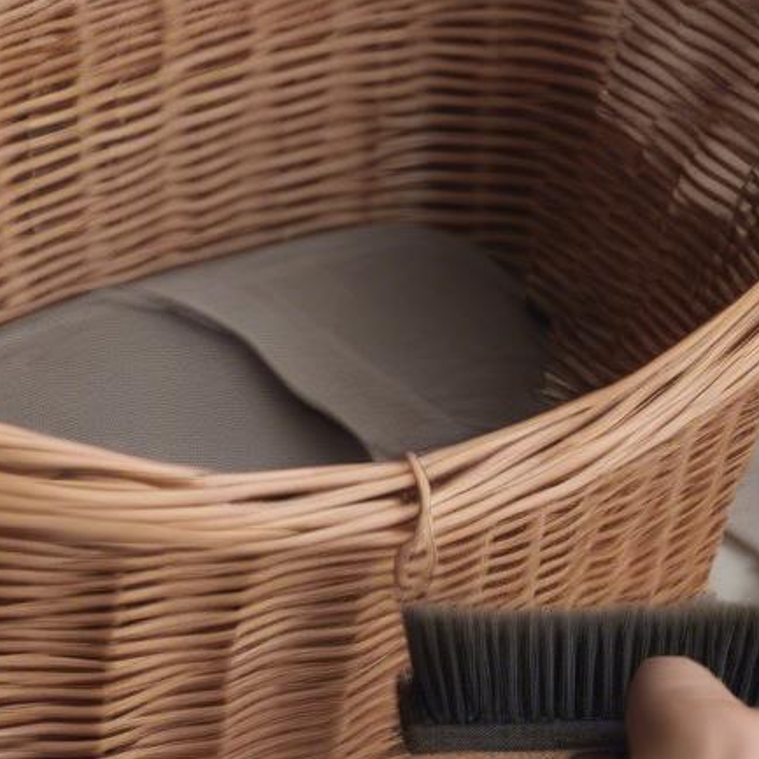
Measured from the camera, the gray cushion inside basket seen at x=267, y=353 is 143.3 centimeters away.
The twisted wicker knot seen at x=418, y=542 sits 108.8 centimeters from the camera.
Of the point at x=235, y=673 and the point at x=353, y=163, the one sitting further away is the point at x=353, y=163.
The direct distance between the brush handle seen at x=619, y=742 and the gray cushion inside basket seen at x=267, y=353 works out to 43.4 centimeters.
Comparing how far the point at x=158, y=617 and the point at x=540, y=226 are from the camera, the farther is the point at x=540, y=226.
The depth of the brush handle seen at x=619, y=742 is 105.8 centimeters.
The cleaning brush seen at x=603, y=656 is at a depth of 106.9 centimeters.
